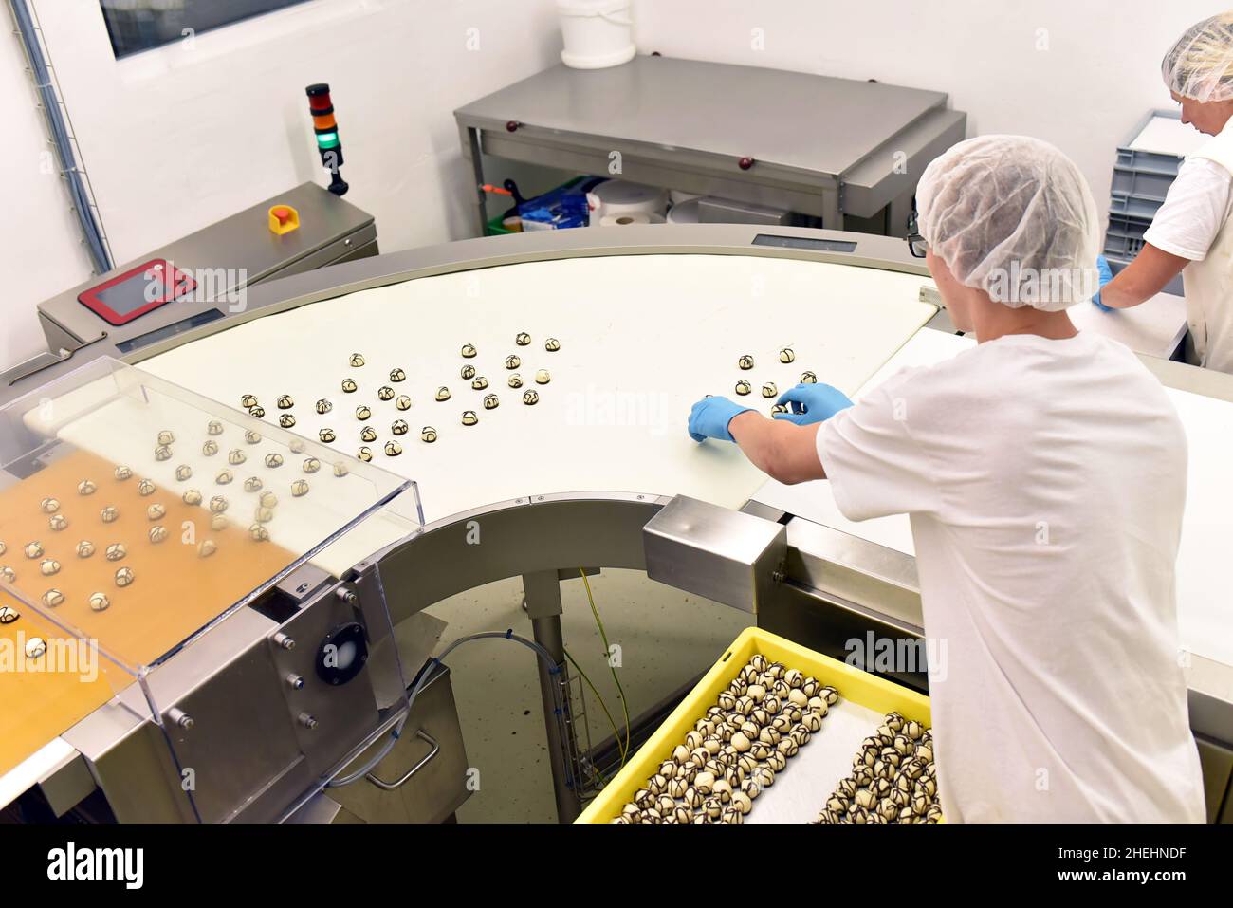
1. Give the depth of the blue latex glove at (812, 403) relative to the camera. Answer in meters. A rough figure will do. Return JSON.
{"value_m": 2.8}
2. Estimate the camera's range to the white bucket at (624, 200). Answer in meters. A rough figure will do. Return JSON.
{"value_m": 4.6}
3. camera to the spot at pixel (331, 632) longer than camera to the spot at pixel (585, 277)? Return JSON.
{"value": false}
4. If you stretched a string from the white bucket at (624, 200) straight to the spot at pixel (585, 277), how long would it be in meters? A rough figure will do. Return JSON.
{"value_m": 1.3}
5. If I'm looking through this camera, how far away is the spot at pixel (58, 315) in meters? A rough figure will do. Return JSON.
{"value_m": 3.6}
